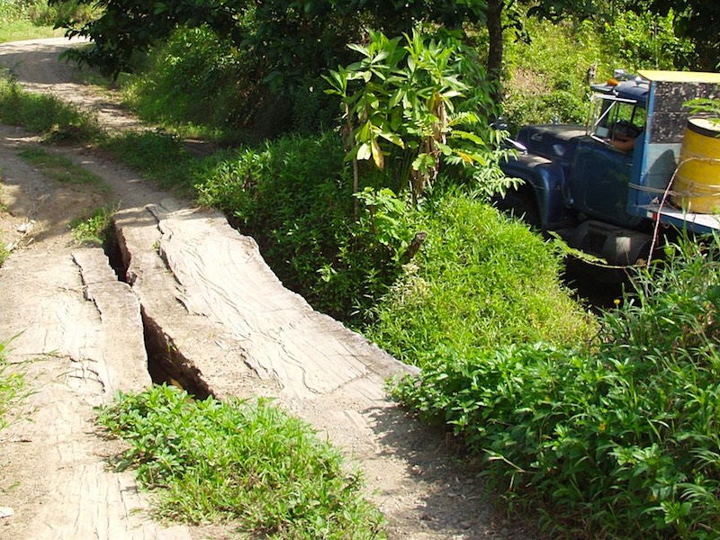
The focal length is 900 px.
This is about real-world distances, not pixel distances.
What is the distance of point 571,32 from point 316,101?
30.5ft

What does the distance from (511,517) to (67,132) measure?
364 inches

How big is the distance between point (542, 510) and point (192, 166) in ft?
21.2

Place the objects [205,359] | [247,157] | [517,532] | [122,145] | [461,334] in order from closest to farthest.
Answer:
[517,532], [205,359], [461,334], [247,157], [122,145]

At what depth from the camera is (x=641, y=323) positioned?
14.2 ft

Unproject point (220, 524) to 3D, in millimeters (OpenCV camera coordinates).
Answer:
(-598, 1086, 3839)

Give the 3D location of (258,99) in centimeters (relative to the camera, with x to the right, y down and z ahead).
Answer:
(-137, -231, 1219)

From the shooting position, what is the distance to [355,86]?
8.76 metres

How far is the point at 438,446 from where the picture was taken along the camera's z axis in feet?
15.6

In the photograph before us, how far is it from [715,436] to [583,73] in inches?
532

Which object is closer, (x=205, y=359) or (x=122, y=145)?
(x=205, y=359)

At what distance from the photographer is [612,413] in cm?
382

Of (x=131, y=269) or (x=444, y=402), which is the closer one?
(x=444, y=402)

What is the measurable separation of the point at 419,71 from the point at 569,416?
4.43 m

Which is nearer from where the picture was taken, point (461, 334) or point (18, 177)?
point (461, 334)

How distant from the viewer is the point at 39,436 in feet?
14.8

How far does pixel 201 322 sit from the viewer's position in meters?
6.29

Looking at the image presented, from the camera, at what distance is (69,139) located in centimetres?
1153

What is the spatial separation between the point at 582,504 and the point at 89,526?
2.06 metres

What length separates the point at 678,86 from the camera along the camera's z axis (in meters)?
7.66

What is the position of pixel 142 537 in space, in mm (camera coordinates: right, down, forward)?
(-887, 1093, 3667)

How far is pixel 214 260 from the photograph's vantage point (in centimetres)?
739

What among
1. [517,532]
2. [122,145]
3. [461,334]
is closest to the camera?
[517,532]
